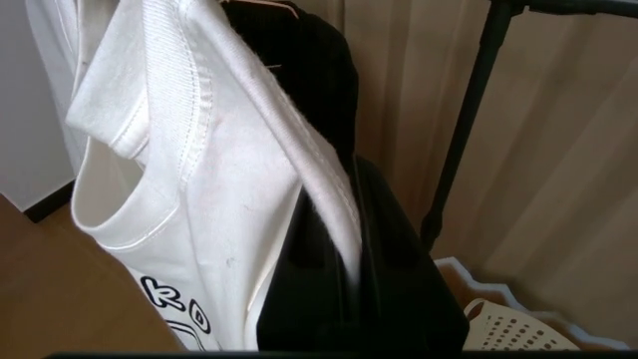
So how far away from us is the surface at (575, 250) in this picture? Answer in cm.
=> 97.3
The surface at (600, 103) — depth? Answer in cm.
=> 67.6
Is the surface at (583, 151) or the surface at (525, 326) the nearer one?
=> surface at (583, 151)
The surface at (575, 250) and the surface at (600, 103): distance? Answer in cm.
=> 52.2
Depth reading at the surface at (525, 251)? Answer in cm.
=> 109.3
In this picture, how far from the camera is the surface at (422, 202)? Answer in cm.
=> 124.3
